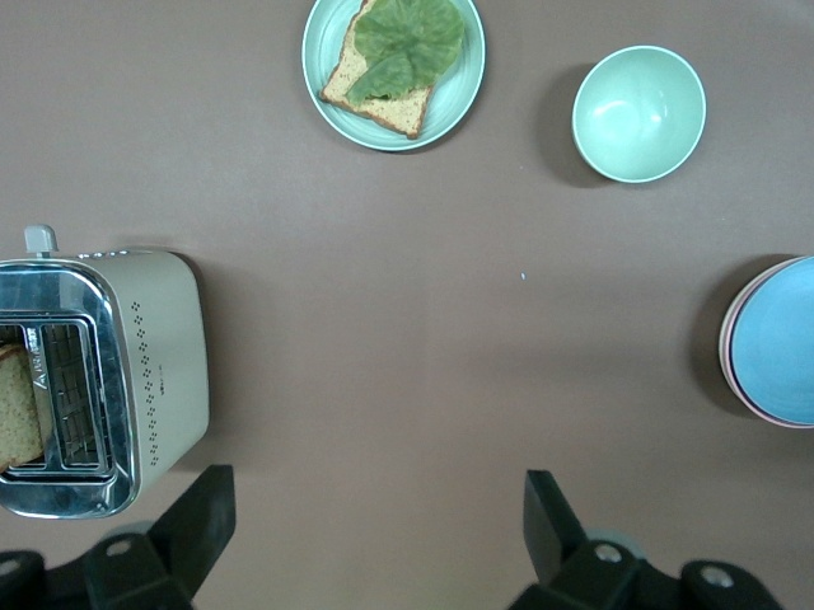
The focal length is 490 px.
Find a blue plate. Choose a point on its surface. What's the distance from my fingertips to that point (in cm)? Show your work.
Where the fingertips would meet: pixel (380, 496), depth: about 16.4 cm
Blue plate: pixel (767, 333), depth: about 56.2 cm
Forward = object depth - fingertip depth = 56.2 - 16.4 = 39.8 cm
Right of the fingertips: about 42.1 cm
Down from the fingertips: about -3.6 cm
Straight-line distance = sqrt(forward^2 + right^2 + down^2) = sqrt(39.8^2 + 42.1^2 + (-3.6)^2) = 58.0 cm
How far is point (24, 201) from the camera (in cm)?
59.5
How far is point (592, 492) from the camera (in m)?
0.63
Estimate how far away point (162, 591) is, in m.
0.08
